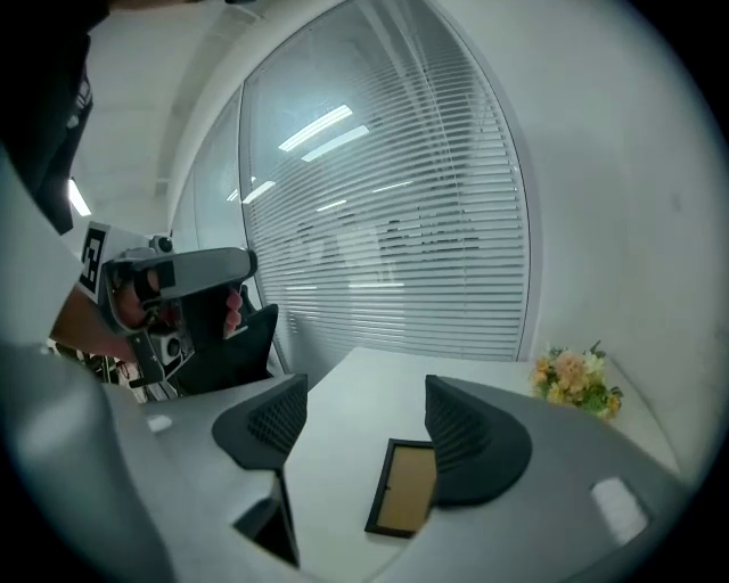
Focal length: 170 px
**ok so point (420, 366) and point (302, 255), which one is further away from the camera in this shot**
Point (302, 255).

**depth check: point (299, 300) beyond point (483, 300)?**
Yes.

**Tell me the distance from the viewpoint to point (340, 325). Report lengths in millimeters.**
660 mm.

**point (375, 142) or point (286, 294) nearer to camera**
Point (375, 142).

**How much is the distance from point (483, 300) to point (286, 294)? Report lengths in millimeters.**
791 mm.

